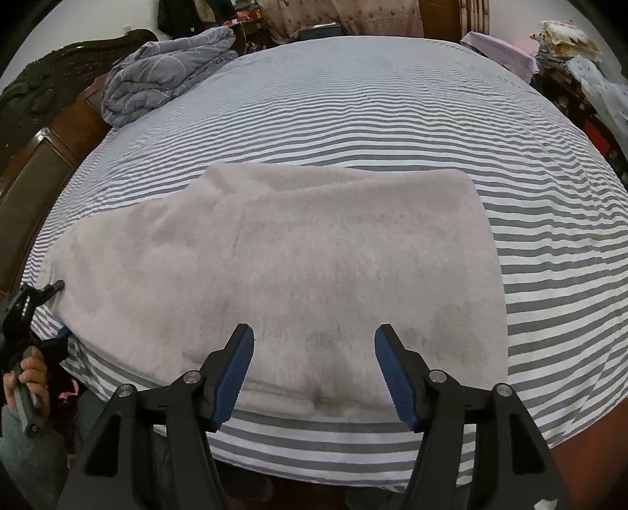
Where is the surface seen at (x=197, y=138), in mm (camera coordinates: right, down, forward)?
(-211, -215, 371)

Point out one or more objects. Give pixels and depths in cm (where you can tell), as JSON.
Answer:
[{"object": "dark wooden headboard", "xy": [33, 163]}, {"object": "rolled grey quilt", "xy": [164, 71]}, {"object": "striped bed", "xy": [355, 114], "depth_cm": 30.3}]

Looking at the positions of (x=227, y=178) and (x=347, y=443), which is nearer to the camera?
(x=347, y=443)

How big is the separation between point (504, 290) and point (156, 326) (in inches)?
11.77

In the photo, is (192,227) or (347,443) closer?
(347,443)

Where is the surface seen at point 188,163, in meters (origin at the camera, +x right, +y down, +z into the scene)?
(-0.192, -0.142, 0.322)

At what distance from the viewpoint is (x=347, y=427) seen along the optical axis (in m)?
0.131

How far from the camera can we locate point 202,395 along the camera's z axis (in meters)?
0.066

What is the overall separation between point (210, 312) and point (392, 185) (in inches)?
7.45

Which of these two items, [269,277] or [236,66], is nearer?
[269,277]

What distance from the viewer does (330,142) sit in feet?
0.889

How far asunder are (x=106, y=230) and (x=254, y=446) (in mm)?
388

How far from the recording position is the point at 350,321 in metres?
0.157

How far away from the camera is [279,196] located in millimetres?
231

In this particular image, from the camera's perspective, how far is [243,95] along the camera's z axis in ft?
1.509

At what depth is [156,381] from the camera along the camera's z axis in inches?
6.43

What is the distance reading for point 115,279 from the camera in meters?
0.235

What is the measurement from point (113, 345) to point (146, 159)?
38.3 centimetres
